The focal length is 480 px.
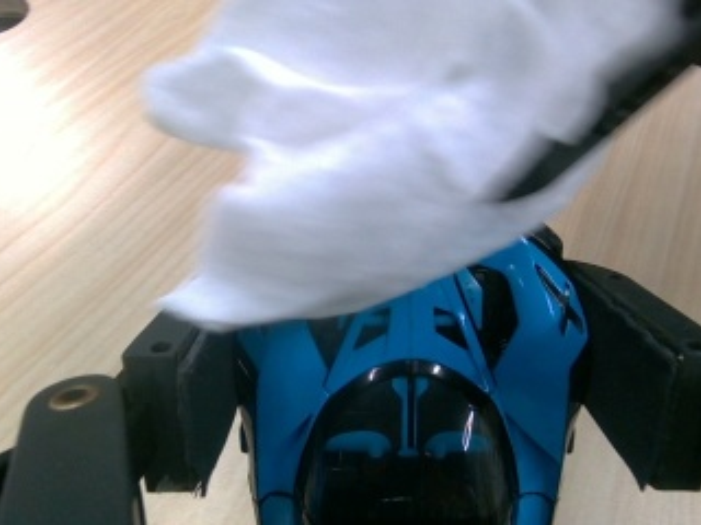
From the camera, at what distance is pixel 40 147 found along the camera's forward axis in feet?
0.774

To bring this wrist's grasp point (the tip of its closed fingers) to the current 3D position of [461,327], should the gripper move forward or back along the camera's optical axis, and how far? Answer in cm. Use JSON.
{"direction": "back", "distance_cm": 3.7}

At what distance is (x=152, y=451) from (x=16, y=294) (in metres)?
0.168

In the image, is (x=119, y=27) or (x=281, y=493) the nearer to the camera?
(x=281, y=493)

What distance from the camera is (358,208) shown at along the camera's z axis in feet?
0.225

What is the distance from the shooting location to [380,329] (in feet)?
0.251

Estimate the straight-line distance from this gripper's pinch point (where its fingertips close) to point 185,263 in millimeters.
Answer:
127

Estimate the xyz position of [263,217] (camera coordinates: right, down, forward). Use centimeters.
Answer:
(-1.2, -0.6, 6.8)

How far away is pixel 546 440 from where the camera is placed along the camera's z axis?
76 millimetres

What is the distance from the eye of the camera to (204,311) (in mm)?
74

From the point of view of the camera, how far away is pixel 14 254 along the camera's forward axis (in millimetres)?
204

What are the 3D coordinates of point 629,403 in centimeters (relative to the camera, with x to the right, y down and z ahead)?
(4.2, 2.1, 7.1)

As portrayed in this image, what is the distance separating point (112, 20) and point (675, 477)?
1.141 feet

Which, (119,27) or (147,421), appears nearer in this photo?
(147,421)

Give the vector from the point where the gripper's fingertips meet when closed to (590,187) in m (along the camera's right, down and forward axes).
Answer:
(0.117, -0.048, 0.139)

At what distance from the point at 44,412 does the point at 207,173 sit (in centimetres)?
19.0

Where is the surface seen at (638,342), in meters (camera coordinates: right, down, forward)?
(0.042, 0.012, 0.069)

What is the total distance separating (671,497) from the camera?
17.2 cm

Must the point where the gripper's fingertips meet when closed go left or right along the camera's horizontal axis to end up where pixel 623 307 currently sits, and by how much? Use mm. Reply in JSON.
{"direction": "right", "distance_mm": 31}

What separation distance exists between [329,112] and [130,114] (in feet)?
0.730

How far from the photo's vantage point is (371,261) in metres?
0.072

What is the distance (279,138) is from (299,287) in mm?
23

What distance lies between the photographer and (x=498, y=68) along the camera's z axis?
0.072 m

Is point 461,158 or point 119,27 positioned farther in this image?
point 119,27
